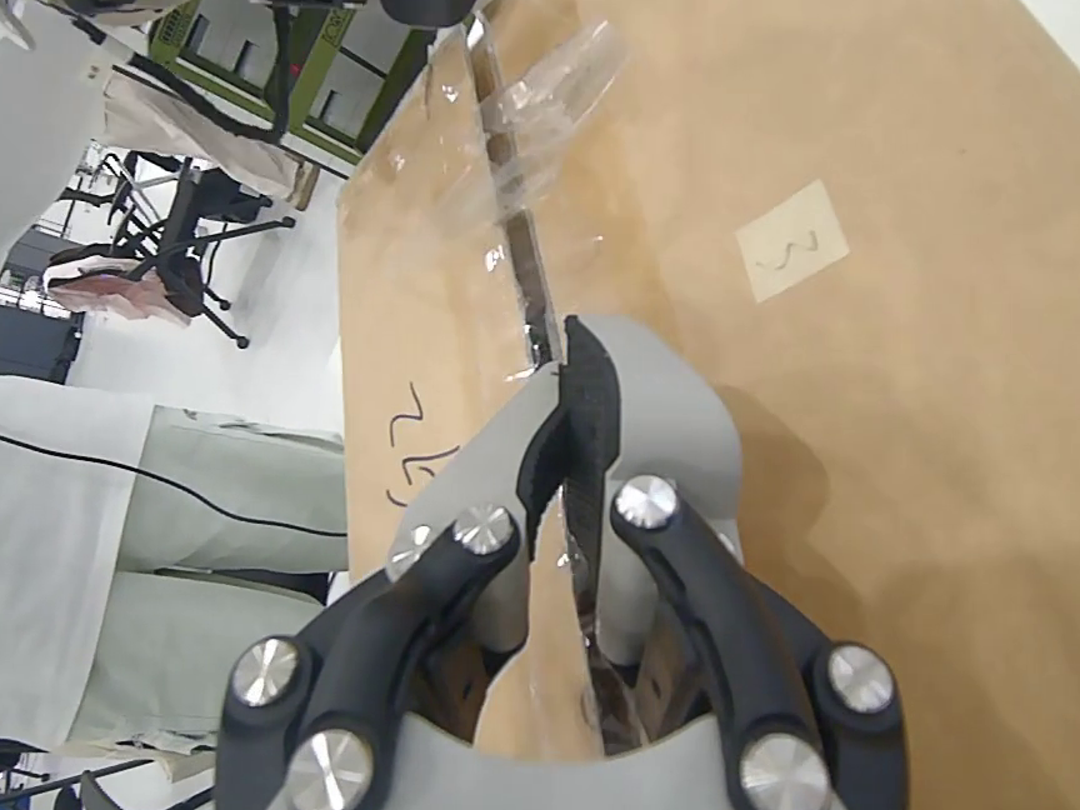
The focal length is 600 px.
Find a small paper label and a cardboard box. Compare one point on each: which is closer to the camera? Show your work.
Small paper label: pixel (788, 244), depth ≈ 11.9 cm
Cardboard box: pixel (1038, 460), depth ≈ 8.4 cm
Compare the depths: 8.4 < 11.9
Closer to the camera: cardboard box
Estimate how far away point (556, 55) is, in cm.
18.4
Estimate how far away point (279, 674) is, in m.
0.068
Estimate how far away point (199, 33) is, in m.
1.448
